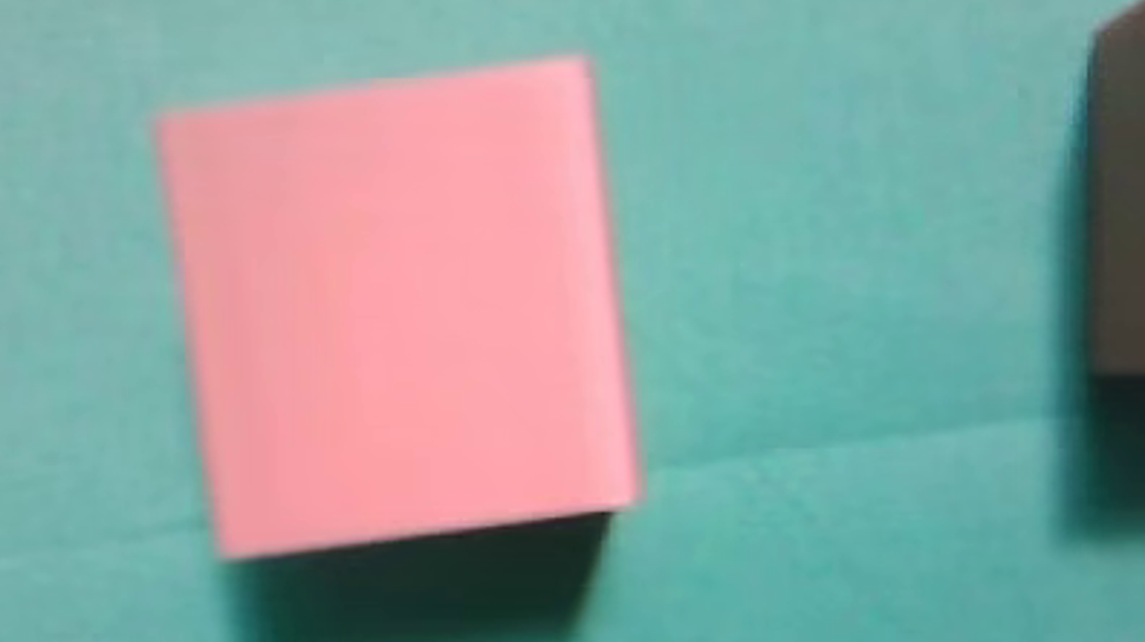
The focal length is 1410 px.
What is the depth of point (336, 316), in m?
0.095
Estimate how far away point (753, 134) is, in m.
0.121
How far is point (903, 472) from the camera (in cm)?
12.4
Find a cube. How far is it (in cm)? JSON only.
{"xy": [391, 241], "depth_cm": 9.4}
